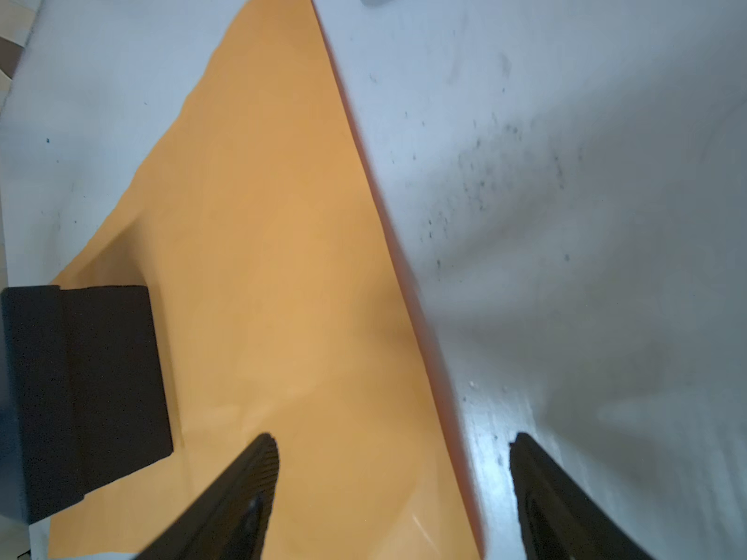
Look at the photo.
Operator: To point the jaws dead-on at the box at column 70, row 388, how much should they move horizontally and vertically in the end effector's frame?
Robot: 0.198 metres to the left / 0.059 metres down.
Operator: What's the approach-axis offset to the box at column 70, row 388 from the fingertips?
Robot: 0.083 metres.
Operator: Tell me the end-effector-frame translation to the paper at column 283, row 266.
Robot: 0.056 metres to the left / 0.016 metres up / 0.089 metres forward.
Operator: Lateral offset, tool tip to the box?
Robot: 0.198 metres to the left.
